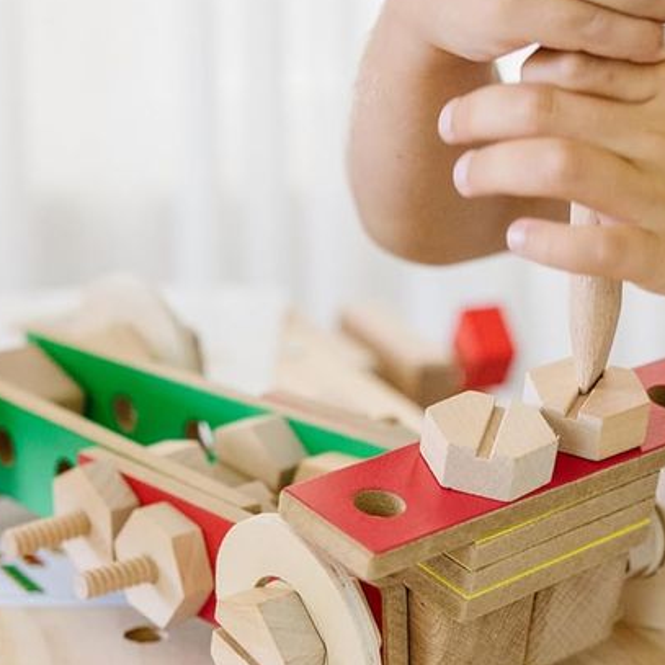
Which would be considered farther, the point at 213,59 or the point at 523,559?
the point at 213,59

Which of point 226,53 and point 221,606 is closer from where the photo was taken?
point 221,606

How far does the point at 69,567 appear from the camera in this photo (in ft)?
2.28

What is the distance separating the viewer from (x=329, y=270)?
68.6 inches

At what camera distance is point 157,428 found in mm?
760

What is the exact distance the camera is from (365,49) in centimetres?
79

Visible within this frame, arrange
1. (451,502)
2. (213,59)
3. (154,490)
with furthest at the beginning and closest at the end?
(213,59), (154,490), (451,502)

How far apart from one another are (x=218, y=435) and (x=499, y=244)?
0.86ft

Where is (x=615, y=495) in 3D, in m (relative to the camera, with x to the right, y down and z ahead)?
(0.09, 0.05, 0.57)

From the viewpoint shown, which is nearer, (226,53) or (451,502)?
(451,502)

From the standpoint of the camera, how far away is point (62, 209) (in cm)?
169

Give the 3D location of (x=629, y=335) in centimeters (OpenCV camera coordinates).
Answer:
(30, 0, 181)

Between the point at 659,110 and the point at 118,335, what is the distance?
0.35m

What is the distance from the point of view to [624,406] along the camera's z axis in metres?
0.56

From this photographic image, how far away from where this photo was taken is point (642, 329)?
1.80 m

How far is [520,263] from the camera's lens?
1.75m

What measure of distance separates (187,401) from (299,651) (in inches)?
8.6

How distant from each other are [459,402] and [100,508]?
0.16m

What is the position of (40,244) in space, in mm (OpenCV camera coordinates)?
(-268, -81, 1690)

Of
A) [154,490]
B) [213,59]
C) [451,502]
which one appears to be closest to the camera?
[451,502]

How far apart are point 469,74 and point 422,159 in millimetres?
46

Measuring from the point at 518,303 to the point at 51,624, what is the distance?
1.22m

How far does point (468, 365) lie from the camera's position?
1.15m
